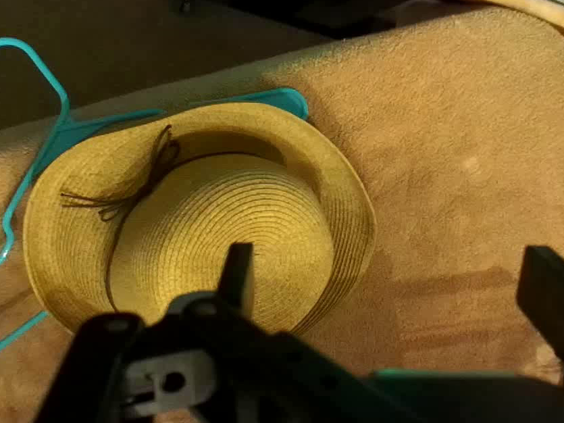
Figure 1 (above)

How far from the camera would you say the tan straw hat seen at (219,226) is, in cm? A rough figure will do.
38 cm
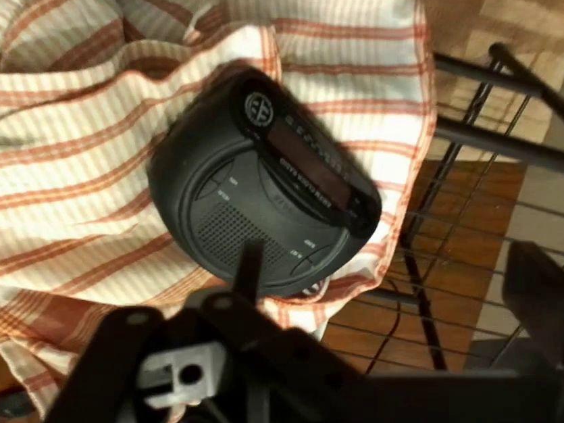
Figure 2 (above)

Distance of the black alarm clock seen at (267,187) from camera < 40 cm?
yes
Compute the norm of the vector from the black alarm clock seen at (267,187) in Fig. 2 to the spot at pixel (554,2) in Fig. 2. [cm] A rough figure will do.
49 cm
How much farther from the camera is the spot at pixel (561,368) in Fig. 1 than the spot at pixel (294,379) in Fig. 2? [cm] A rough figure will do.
56 cm
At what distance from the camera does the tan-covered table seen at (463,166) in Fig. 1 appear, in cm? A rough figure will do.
56 cm
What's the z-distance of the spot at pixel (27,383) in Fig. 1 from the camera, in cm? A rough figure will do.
53 cm
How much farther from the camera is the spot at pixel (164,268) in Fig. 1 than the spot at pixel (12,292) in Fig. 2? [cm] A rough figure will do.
5 cm
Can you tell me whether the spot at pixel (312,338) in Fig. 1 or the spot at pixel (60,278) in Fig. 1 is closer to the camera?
the spot at pixel (60,278) in Fig. 1
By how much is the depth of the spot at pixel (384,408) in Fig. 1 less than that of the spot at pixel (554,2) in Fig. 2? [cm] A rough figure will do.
49 cm
